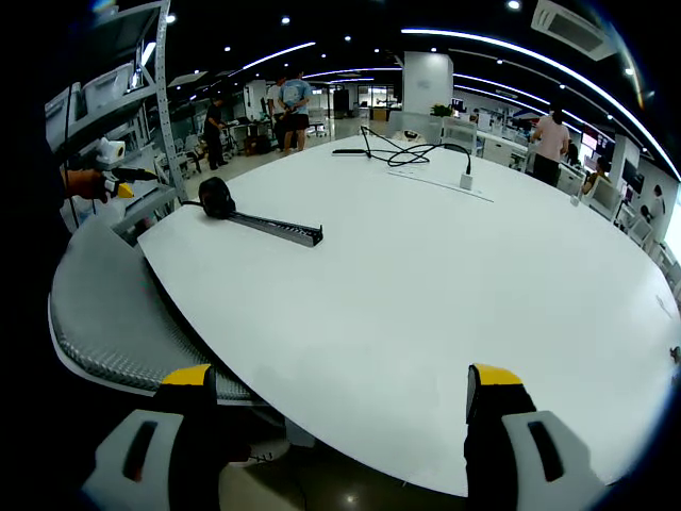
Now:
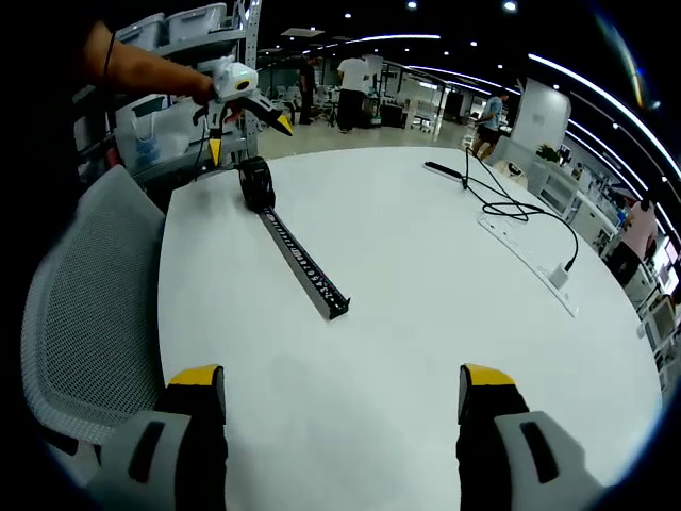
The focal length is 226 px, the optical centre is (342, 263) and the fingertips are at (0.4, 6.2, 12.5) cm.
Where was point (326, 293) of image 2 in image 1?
[303, 233]
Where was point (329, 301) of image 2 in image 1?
[309, 234]
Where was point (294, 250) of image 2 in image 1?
[268, 223]
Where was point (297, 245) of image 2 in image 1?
[268, 220]
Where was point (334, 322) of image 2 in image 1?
[317, 245]
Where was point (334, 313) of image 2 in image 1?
[315, 239]
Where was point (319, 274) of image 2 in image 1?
[293, 226]
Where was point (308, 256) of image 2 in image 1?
[279, 222]
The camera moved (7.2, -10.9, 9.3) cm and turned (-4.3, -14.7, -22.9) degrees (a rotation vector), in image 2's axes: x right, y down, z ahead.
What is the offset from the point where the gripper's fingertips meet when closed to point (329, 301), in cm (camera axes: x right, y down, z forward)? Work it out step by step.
Match in image 1: (309, 234)
Lens distortion: small
Without the rotation = (309, 234) rotated by (4.3, 14.7, 22.9) degrees = (383, 218)
Parallax in y = 218 − 301 = -83 px
Pixels from centre = 218 − 263 = -45 px
Depth = (focal length × move down − pixels from centre × move ahead) ÷ parallax = (226 × (-10.9) − (-45) × 9.3) ÷ (-83) = (-2463.4 − (-418.5)) ÷ (-83) = -2044.9 ÷ (-83) = 24.6 cm
Right of the camera = (x − centre x) × depth ÷ focal length = (329 − 342) × 24.6 ÷ 226 = -1.4 cm
Down from the camera = (y − centre y) × depth ÷ focal length = (301 − 263) × 24.6 ÷ 226 = 4.1 cm
From the fingertips = (right, down, depth) − fingertips = (-1.4, 4.1, 24.6) − (0.4, 6.2, 12.5) = (-1.8, -2.1, 12.1) cm
Between the fingers? no
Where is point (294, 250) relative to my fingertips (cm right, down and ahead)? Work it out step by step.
Match in image 1: (268, 223)
Lens distortion: too large to triangulate
Estimated depth ≈ 29.3 cm
Right of the camera ≈ -6.4 cm
Down from the camera ≈ -1.8 cm
From the fingertips = (right, down, depth) − fingertips = (-6.4, -1.8, 29.3) − (0.4, 6.2, 12.5) = (-6.8, -8.0, 16.8) cm
Between the fingers? no
